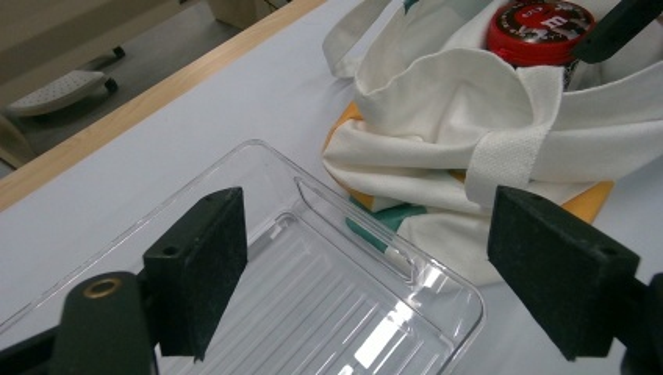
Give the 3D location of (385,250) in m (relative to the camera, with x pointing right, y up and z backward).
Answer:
(0.034, -0.041, -0.218)

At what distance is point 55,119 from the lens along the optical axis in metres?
1.564

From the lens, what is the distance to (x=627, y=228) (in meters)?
0.209

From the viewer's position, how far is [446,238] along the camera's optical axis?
200mm

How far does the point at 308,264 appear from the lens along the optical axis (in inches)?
9.09

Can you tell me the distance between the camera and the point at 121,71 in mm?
1740

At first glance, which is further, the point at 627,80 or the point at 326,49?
the point at 326,49

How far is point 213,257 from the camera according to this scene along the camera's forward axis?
3.12 inches

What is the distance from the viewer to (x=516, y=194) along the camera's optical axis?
0.300 feet

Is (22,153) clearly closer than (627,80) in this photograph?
No

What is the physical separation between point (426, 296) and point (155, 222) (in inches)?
6.38

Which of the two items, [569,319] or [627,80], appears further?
[627,80]

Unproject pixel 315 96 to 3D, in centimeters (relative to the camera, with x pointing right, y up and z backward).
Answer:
(-1.7, 9.3, -34.6)

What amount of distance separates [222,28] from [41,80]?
950 millimetres

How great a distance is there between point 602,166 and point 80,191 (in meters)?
0.418

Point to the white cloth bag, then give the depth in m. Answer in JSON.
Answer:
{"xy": [469, 117], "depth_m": 0.202}

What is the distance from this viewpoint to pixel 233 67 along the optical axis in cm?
40.8

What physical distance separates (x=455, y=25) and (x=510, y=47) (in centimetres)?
8.9
